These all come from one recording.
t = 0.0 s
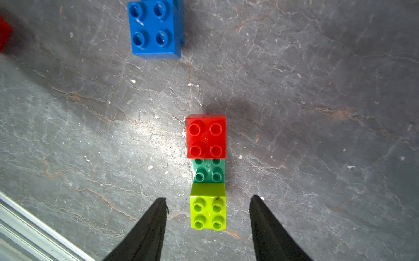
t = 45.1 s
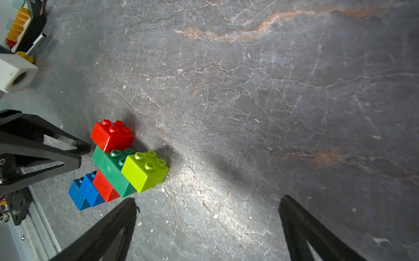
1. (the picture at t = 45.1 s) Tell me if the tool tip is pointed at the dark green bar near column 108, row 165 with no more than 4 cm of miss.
no
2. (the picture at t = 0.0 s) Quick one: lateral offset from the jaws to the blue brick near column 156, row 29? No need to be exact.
4 cm left
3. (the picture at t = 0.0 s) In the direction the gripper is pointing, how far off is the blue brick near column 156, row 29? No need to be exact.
5 cm
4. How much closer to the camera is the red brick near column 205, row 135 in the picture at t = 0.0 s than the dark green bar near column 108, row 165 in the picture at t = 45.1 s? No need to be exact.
5 cm
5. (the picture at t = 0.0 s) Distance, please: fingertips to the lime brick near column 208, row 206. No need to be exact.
4 cm
